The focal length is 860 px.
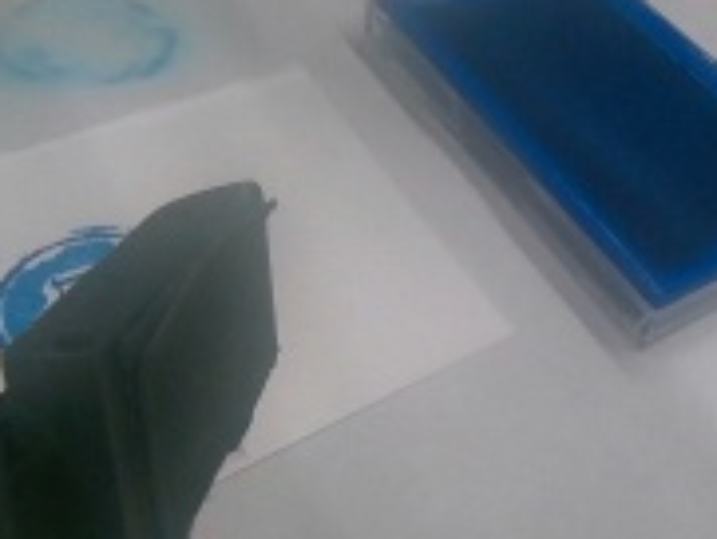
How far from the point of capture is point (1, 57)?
25.3 cm

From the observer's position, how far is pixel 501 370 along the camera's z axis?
195 mm

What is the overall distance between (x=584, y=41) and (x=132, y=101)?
0.13 metres

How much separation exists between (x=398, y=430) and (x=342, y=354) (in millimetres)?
22

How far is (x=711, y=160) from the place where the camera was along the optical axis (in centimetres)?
22.5

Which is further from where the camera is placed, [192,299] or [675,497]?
[675,497]

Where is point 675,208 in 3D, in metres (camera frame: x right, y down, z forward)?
(0.081, -0.016, 0.212)

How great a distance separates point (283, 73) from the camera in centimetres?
25.8

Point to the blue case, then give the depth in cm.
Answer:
[623,132], 23.0 cm

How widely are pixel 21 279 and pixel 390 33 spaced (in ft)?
0.40

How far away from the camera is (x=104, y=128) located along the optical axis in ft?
0.78

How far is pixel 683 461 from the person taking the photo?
7.18 inches

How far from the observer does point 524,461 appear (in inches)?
7.14

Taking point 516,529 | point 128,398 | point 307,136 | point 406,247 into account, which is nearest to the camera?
point 128,398

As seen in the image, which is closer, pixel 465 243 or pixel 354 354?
pixel 354 354

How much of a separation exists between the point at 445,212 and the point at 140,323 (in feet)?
0.53

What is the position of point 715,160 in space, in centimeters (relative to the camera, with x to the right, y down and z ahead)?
(9.8, -3.0, 22.5)

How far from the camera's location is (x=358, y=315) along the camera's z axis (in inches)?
8.02
